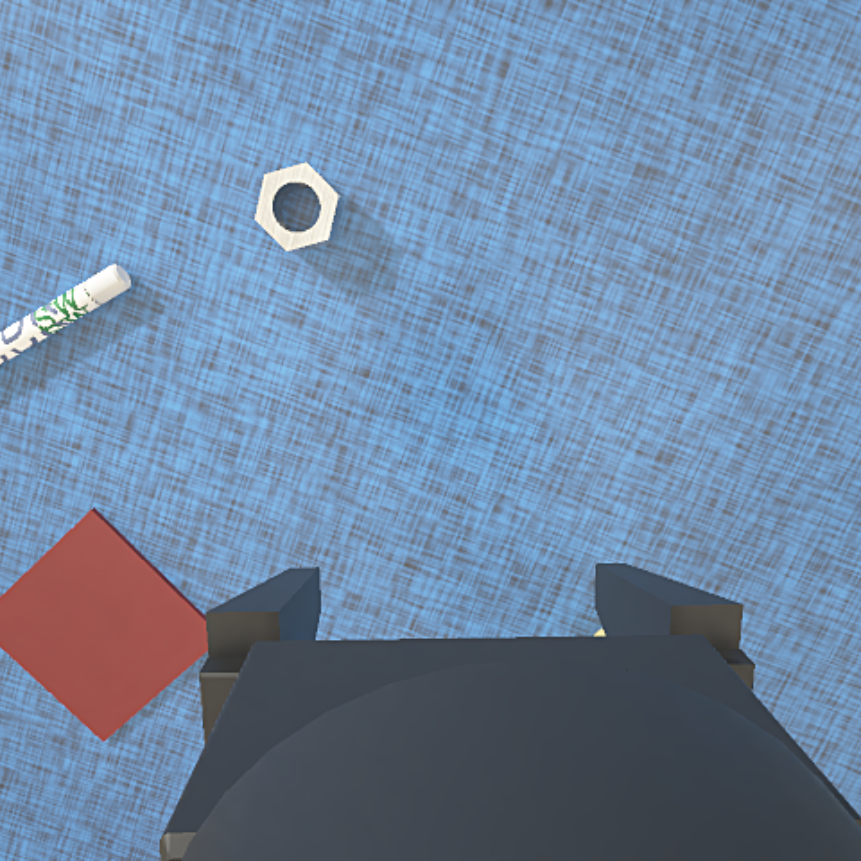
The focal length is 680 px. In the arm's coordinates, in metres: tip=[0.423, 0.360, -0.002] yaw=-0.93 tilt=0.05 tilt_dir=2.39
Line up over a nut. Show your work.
Nut: at (275, 203)
Going straight down, the gripper lands at: (454, 483)
Offset right in the image: about -0.062 m
Offset up in the image: about 0.101 m
Image right, in the arm's axes = (cos(yaw), sin(yaw)) = (cos(-0.93), sin(-0.93)) = (0.598, -0.802)
Image up, in the arm's axes = (-sin(yaw), cos(yaw)) = (0.802, 0.598)
Move = offset right * image right + offset up * image up = -0.062 * (0.598, -0.802) + 0.101 * (0.802, 0.598) = (0.044, 0.110) m
Target = tip + move = (0.423, 0.360) + (0.044, 0.110) = (0.467, 0.470) m
Length of the move = sqrt(0.044^2 + 0.110^2) = 0.118 m
Lined up before moving (within 0.02 m)? 0.118 >= 0.02, so no
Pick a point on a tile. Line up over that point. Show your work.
Tile: at (97, 626)
Going straight down, the gripper lands at: (454, 483)
Offset right in the image: about -0.144 m
Offset up in the image: about -0.060 m
Image right, in the arm's axes = (cos(yaw), sin(yaw)) = (cos(-0.93), sin(-0.93)) = (0.598, -0.802)
Image up, in the arm's axes = (-sin(yaw), cos(yaw)) = (0.802, 0.598)
Move = offset right * image right + offset up * image up = -0.144 * (0.598, -0.802) + (-0.060) * (0.802, 0.598) = (-0.134, 0.080) m
Target = tip + move = (0.423, 0.360) + (-0.134, 0.080) = (0.289, 0.440) m
Length of the move = sqrt((-0.134)^2 + 0.080^2) = 0.156 m
Lined up before moving (within 0.02 m)? 0.156 >= 0.02, so no
